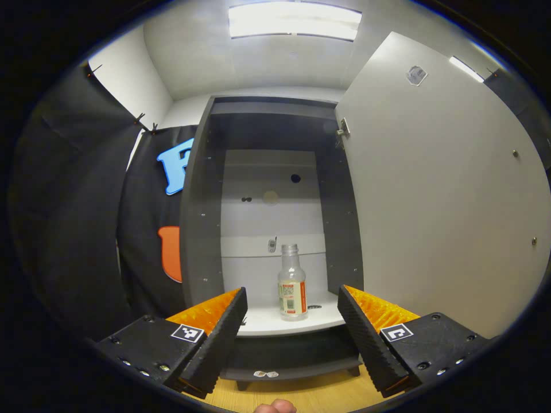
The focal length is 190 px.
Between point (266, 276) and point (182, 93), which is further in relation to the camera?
point (182, 93)

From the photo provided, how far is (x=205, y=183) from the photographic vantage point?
40.3cm

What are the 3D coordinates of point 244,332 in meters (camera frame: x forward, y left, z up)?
(0.271, 0.067, -0.271)

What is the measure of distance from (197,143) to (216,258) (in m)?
0.33

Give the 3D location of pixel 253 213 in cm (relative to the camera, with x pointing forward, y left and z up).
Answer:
(56.9, 6.7, -2.5)

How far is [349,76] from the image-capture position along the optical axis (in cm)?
124.8

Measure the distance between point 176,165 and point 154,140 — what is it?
11.64 inches

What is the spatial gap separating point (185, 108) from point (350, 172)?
1.88m

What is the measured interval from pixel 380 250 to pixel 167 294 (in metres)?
0.82

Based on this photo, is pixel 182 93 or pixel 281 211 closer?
pixel 281 211

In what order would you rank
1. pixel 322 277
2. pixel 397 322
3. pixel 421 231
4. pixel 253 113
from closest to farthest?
pixel 397 322 < pixel 421 231 < pixel 253 113 < pixel 322 277

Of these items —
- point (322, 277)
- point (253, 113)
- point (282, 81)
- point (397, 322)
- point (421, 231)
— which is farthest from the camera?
point (282, 81)

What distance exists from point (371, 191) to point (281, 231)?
0.32 m

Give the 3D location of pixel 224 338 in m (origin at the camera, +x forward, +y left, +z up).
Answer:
(0.083, 0.035, -0.092)

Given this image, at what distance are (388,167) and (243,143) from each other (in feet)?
1.57

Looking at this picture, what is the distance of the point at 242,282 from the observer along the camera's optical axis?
1.641 feet

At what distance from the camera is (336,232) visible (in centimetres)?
46.5

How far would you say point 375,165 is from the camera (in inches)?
11.37

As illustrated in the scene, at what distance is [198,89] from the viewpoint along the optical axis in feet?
4.85

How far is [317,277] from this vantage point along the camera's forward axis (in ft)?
1.72

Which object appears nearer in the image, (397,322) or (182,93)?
(397,322)

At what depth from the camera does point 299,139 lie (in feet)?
1.86

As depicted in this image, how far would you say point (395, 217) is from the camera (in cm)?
23.9
